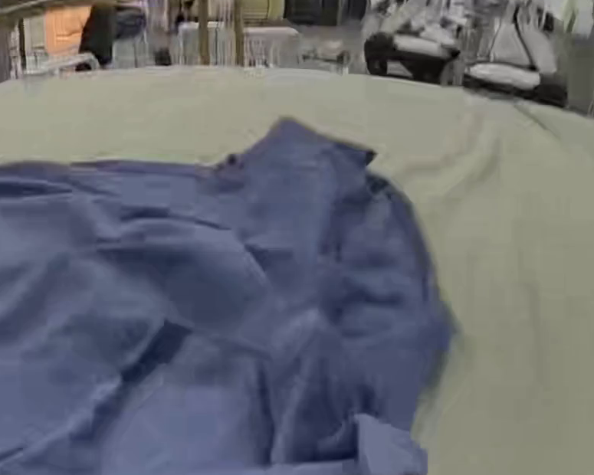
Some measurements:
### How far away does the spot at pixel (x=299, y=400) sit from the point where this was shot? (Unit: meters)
The depth is 0.196 m.

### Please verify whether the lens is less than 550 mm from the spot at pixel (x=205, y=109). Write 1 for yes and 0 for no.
0

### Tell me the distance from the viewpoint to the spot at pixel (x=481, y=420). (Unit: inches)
I'd say 8.1 in.

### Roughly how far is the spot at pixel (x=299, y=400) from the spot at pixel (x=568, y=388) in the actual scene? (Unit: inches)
Best guess: 6.6 in.

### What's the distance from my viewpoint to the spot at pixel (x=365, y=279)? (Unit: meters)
The depth is 0.293 m.

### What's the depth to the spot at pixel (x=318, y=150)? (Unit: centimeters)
About 43.6 cm from the camera.

